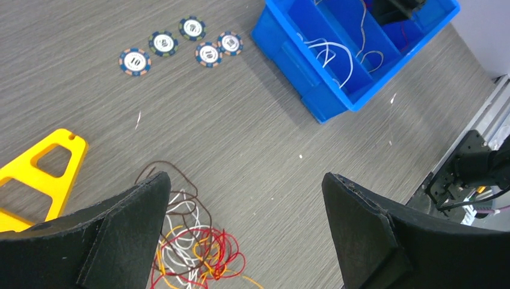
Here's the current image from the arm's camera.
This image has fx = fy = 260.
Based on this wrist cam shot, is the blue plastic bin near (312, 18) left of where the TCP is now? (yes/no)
No.
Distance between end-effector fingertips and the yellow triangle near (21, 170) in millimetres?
Roughly 285 mm.
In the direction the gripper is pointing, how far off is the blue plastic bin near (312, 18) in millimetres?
Roughly 337 mm.
